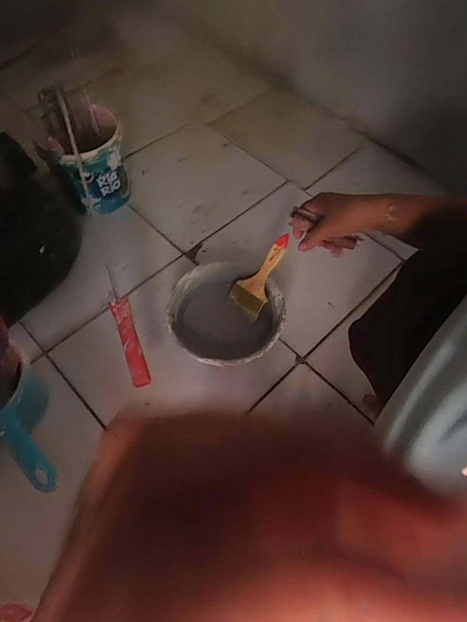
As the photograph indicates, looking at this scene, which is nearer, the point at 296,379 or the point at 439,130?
the point at 296,379

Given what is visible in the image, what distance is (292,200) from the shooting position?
888mm

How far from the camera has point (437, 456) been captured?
0.265 m

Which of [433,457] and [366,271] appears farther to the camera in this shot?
[366,271]

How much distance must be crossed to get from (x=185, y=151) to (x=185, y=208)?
172 mm

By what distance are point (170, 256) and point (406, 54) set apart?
0.713 metres

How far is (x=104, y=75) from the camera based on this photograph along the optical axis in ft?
4.565

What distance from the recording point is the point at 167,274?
2.555 ft

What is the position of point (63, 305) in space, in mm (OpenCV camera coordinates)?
(-316, -11, 733)

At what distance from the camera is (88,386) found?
0.675 metres

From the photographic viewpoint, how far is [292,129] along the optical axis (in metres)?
1.114

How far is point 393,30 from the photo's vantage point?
785 mm

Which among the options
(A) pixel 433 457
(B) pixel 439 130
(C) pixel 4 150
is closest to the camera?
(A) pixel 433 457

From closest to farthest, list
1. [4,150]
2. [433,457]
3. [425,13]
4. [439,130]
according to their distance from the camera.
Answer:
1. [433,457]
2. [4,150]
3. [425,13]
4. [439,130]

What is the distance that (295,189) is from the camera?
0.900 m

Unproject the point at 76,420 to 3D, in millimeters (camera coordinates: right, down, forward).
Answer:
(-252, 175, 632)

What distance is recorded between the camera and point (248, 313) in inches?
27.95

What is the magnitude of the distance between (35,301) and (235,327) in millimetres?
378

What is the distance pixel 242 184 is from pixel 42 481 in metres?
0.744

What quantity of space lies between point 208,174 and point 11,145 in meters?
0.442

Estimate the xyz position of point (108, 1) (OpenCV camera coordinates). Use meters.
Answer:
(-0.351, -0.871, 1.106)

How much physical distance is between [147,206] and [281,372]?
465 mm

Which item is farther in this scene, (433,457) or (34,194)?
(34,194)
